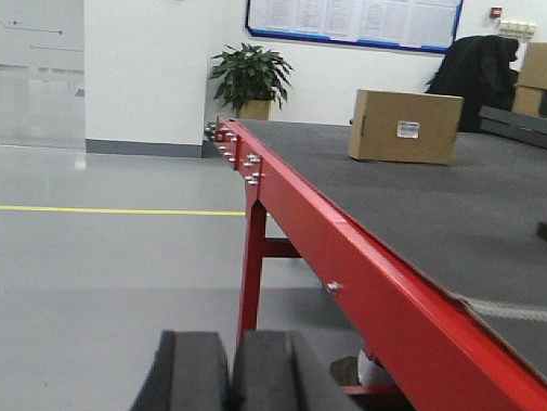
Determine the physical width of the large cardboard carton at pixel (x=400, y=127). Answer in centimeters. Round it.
approximately 13 centimeters
